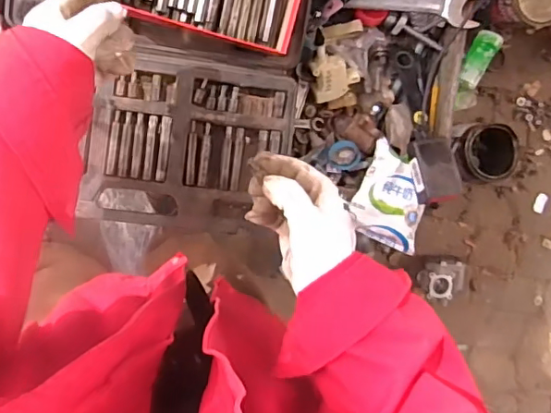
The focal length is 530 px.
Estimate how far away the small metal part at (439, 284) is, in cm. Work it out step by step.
Opposite edges: (417, 279), (465, 279)
True size: about 13.3 cm
Size in the image = 465 - 417 = 48 px
Depth = focal length * true size / size in the image = 530 * 13.3 / 48 = 146.9 cm
